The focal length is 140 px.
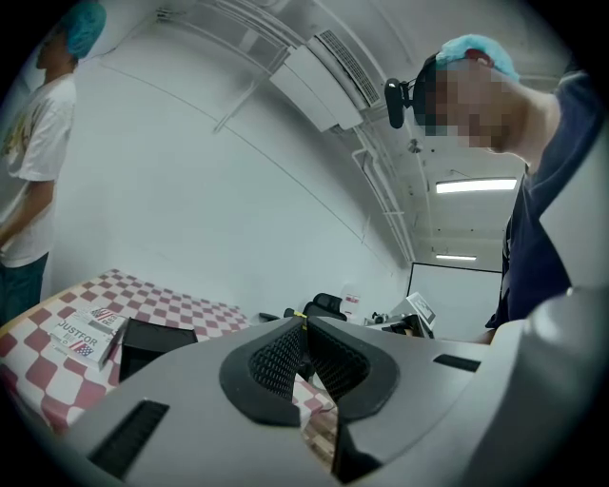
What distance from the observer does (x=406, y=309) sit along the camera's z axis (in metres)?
0.190

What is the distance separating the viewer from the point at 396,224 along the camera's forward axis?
2.542 metres

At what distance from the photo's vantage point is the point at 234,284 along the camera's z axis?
1.102m

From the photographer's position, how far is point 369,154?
1.633m

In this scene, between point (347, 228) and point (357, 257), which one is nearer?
point (347, 228)

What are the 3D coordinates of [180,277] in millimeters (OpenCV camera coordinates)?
(-883, 241, 829)

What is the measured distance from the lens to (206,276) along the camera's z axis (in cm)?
95.4

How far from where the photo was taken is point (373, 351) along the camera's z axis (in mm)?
53

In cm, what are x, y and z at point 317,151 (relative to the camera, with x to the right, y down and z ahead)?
(17.2, -118.6, 166.5)

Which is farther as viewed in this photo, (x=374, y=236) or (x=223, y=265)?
(x=374, y=236)

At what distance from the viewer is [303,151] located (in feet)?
4.979

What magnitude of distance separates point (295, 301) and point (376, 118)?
8.433 feet

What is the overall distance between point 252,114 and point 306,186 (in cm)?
95.9

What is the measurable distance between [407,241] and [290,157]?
3003 mm

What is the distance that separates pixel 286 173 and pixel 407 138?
2022 millimetres

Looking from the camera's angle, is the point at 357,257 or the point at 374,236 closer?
the point at 357,257

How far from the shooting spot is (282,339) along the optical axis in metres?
0.073

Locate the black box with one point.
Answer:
(151, 340)
